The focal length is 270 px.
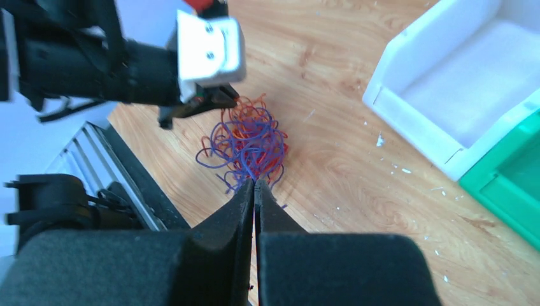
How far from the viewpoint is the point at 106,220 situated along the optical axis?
349 mm

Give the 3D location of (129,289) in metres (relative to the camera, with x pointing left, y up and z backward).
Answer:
(0.015, -0.015, -0.029)

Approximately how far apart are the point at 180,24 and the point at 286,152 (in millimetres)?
194

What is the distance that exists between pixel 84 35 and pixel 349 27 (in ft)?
1.040

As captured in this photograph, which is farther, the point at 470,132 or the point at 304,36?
the point at 304,36

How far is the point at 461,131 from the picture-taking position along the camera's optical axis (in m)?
0.266

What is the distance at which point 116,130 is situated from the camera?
0.529m

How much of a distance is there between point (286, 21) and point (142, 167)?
0.343m

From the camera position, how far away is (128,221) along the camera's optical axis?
15.13 inches

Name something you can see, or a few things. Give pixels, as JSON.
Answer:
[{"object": "cables", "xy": [248, 140]}]

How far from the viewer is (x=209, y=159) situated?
1.304 feet

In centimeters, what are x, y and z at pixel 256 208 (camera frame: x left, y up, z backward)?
(0.4, -2.1, -10.2)

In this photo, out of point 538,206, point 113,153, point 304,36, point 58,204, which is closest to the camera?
point 538,206

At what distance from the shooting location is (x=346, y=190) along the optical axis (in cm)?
29.6

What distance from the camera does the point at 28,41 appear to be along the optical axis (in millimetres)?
189

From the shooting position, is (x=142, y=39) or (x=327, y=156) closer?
(x=327, y=156)

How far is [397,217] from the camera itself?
0.869 ft

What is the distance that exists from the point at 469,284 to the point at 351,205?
114 mm
